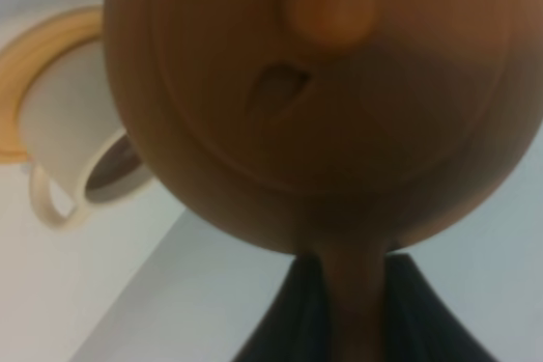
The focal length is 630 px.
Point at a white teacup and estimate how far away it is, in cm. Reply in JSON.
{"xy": [78, 143], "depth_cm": 20.3}
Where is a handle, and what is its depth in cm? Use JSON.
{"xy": [43, 207], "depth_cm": 23.6}
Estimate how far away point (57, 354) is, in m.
0.45
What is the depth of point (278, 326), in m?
0.09
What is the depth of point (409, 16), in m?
0.11
